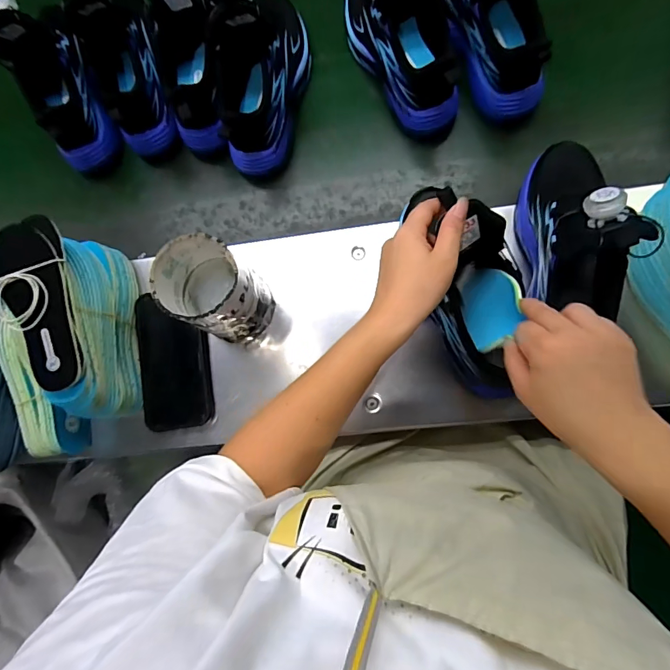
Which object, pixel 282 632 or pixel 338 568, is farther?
pixel 338 568

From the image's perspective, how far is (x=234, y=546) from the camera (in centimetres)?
20.9

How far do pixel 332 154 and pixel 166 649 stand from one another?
523 mm

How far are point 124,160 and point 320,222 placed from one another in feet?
0.942

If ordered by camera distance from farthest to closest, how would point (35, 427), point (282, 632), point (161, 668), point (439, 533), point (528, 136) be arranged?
point (528, 136) → point (35, 427) → point (439, 533) → point (282, 632) → point (161, 668)

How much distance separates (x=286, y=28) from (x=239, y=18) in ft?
0.286

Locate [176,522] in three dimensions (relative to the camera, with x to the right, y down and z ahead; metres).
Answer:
(-0.098, 0.117, 0.259)

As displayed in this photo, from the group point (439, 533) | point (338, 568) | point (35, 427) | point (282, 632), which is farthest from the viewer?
point (35, 427)

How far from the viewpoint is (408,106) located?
49.5cm

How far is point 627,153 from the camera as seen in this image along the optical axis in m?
0.511

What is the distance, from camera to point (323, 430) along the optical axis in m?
0.325

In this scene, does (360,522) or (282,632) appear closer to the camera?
(282,632)

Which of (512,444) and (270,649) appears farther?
(512,444)

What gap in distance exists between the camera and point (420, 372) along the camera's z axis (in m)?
0.459

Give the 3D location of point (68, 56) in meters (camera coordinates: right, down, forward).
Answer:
(-0.317, -0.330, 0.522)

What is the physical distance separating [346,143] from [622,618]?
20.76 inches

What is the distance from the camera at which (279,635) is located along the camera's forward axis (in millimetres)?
176

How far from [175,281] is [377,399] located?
24.5 centimetres

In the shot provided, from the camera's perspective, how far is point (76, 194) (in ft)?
1.882

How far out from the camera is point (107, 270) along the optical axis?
0.479m

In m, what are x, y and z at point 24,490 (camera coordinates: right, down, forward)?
(-0.485, 0.244, 0.653)

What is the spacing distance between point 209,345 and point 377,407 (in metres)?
0.208

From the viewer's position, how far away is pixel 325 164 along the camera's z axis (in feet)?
1.772
